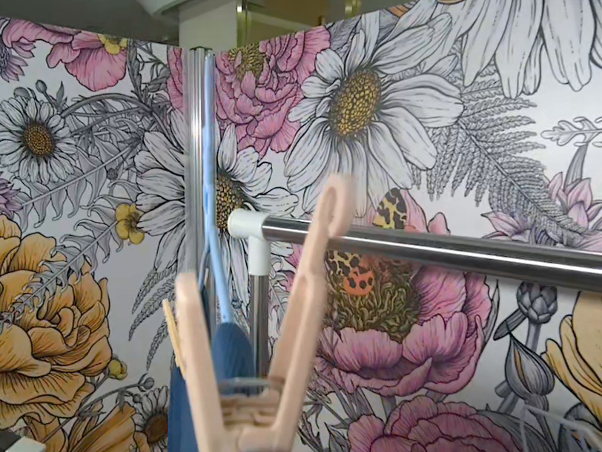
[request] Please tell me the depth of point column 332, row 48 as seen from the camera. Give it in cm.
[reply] 69.3
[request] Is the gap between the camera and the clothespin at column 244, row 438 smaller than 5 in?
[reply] Yes
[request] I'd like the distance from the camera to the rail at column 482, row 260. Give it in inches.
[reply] 13.4
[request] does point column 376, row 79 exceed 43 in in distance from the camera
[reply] No
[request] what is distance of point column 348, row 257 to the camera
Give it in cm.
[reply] 70.5
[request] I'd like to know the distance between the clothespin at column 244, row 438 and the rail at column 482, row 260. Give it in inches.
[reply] 11.0
